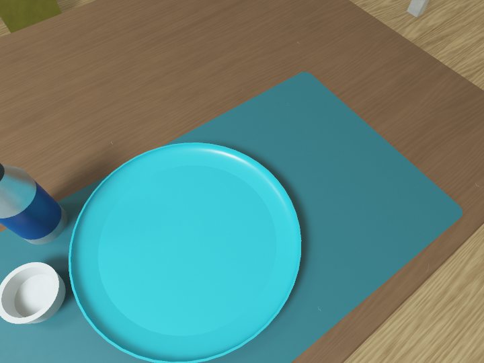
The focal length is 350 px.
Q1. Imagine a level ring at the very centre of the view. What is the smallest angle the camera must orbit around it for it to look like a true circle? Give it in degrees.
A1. approx. 30°

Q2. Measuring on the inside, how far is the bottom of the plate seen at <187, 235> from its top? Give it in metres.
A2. approx. 0.013 metres

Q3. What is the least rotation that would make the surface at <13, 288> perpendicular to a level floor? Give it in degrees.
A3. approx. 9°

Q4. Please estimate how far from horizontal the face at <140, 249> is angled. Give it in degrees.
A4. approx. 0°

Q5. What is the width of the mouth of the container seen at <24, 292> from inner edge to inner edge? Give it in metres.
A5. approx. 0.047 metres

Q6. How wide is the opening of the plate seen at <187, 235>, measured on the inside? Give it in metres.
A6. approx. 0.238 metres

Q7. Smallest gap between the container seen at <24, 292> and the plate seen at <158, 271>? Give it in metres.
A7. approx. 0.009 metres

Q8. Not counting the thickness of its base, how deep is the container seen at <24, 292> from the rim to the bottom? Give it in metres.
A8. approx. 0.017 metres

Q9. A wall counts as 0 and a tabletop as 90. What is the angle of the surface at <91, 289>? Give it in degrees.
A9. approx. 70°

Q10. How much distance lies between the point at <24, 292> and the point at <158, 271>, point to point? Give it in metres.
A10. approx. 0.133 metres

